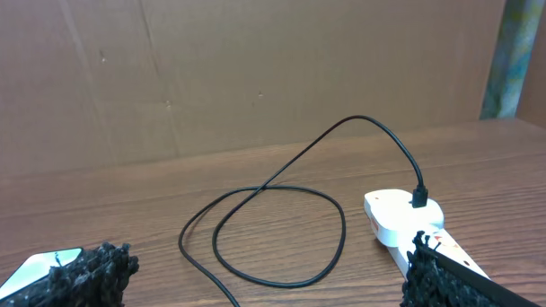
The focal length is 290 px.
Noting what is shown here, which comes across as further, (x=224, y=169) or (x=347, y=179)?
(x=224, y=169)

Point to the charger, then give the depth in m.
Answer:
[282,227], 0.395 m

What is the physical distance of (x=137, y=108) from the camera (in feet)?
1.972

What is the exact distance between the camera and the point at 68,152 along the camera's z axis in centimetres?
64.1

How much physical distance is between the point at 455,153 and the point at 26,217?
0.762 meters

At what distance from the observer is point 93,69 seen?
1.853 feet

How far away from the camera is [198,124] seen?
2.032 ft

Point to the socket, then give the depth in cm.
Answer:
(403, 215), 30.2 cm

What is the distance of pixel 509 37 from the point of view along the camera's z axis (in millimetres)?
558

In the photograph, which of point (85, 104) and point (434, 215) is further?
point (85, 104)

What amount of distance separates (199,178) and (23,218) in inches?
12.20

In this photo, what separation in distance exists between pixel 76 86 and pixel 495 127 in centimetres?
84.5

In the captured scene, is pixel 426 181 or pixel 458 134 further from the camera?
pixel 458 134

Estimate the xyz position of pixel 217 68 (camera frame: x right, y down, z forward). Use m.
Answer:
(-0.109, -0.167, 0.571)

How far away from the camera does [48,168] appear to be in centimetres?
65.8

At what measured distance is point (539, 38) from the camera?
0.554 meters

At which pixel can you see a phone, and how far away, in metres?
(35,266), 0.371 metres

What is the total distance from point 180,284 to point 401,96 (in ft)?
1.754

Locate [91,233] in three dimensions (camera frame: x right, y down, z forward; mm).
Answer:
(-275, 122, 435)

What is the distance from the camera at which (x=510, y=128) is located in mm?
570
